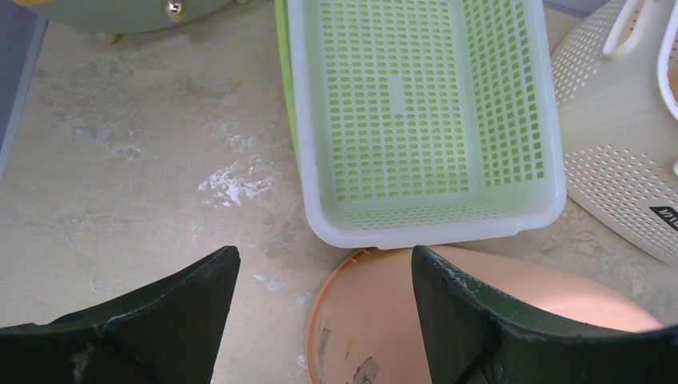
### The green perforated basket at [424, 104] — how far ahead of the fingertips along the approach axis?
About 291 millimeters

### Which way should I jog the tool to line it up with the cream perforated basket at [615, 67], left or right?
Right

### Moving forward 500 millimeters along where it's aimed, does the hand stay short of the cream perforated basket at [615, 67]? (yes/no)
No

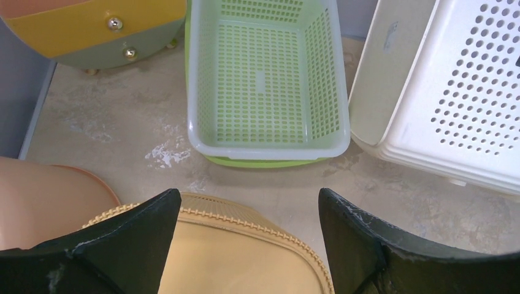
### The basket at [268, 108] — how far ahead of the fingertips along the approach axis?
About 343 millimeters

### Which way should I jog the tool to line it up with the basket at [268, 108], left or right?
Right

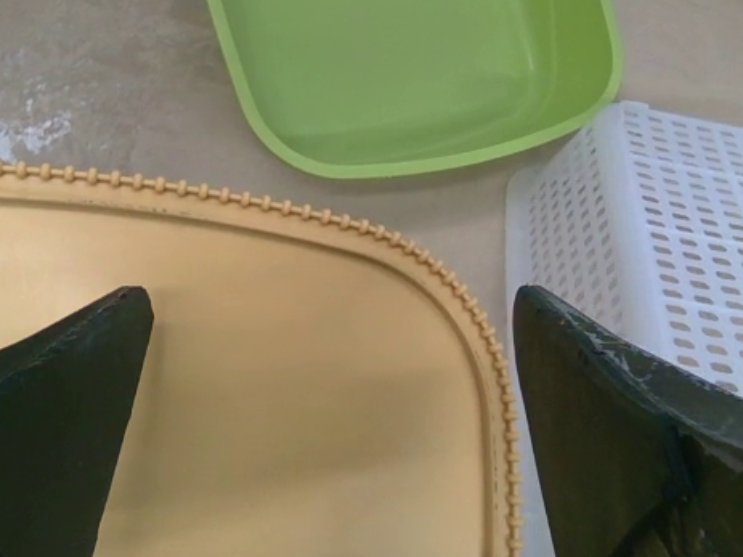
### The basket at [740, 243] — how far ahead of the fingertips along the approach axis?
About 133 millimeters

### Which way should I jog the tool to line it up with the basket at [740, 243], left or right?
Right

